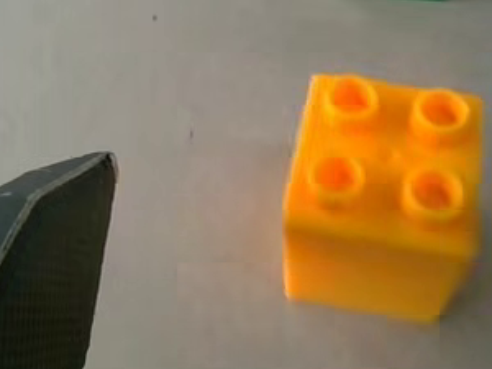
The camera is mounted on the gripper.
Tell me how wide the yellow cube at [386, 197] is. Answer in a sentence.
The breadth of the yellow cube at [386, 197] is about 0.031m.
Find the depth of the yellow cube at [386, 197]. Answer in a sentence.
The range from the camera to the yellow cube at [386, 197] is 0.103m.
